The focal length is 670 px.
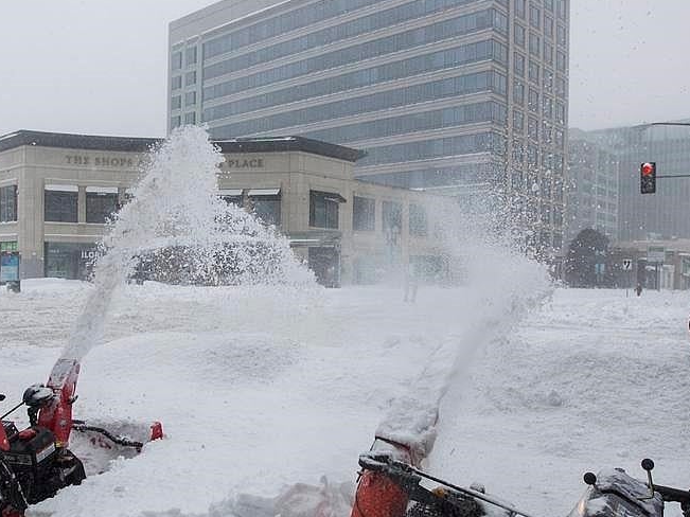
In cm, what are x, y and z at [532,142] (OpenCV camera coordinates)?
(1641, -1017, 5995)

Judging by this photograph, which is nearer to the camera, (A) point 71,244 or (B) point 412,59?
(A) point 71,244

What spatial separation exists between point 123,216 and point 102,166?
1299 inches

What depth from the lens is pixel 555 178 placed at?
62279 millimetres

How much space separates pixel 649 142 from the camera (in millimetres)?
26200

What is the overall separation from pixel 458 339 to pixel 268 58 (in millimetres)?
66235

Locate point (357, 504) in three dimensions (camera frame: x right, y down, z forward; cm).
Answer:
(5, 104, 278)

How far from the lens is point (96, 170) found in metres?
35.7

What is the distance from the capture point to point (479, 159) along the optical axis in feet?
183

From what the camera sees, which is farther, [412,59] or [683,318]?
[412,59]

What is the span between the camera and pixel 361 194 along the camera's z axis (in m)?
42.7

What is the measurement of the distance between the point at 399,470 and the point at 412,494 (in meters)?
0.10

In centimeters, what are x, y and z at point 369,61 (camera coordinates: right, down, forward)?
(216, -1828, 6290)

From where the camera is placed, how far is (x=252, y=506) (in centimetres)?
298

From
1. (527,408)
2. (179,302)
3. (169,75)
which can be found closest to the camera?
(527,408)

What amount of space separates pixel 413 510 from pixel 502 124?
186 feet

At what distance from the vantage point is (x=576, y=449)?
580 centimetres

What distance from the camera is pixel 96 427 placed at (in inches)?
170

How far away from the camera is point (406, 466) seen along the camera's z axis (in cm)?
269

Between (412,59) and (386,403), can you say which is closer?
(386,403)

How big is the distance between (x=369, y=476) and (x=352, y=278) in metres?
38.7

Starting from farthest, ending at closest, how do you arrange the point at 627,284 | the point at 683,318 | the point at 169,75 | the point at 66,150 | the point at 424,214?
the point at 169,75 → the point at 627,284 → the point at 424,214 → the point at 66,150 → the point at 683,318

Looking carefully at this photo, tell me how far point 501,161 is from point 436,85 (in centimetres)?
918
